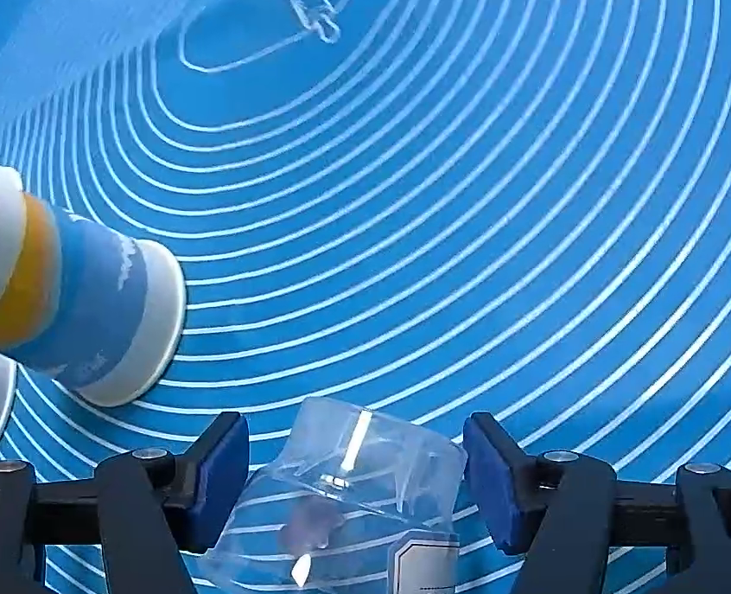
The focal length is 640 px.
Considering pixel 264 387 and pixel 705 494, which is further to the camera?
pixel 264 387

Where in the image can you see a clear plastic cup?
[352,504]

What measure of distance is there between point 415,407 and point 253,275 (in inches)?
3.14

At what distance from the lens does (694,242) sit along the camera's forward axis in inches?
6.49

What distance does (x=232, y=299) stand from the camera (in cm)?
23.0

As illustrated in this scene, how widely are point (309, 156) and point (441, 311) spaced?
3.27 inches

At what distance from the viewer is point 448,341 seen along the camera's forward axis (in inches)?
7.43

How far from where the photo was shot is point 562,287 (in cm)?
17.8

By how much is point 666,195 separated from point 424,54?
0.105m

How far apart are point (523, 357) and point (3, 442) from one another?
237 mm

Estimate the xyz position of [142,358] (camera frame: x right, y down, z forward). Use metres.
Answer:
(-0.081, 0.022, 0.225)

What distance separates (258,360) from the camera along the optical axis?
21.6cm

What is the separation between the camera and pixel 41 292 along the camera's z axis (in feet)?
0.615

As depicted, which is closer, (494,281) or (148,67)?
(494,281)

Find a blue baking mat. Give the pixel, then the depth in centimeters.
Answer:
[664,157], 17.6 centimeters

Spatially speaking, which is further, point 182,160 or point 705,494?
point 182,160

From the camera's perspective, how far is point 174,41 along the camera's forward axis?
304 millimetres

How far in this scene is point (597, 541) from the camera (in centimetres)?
7.3

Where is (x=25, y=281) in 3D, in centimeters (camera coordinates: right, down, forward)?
(-10.5, -0.4, 18.2)
